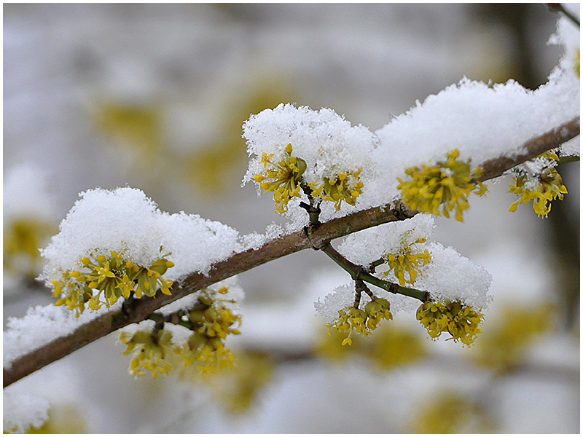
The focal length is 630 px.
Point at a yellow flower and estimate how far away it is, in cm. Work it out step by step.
Pixel: (108, 281)
Edges: (55, 290), (173, 265)
Size in pixels = √((173 − 55)² + (290 − 265)²) = 121 px
True size ≈ 2.8 cm
Depth = focal length × true size ÷ size in pixels = 630 × 2.8 ÷ 121 = 14.6 cm
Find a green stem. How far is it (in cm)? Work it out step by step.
Pixel: (370, 277)
Edges: (321, 250), (425, 301)
Size in pixels = √((425 − 321)² + (301 − 250)²) = 116 px
True size ≈ 2.7 cm
Depth = focal length × true size ÷ size in pixels = 630 × 2.7 ÷ 116 = 14.7 cm
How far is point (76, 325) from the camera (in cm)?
15.7
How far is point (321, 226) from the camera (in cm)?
14.0
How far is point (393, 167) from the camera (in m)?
0.13
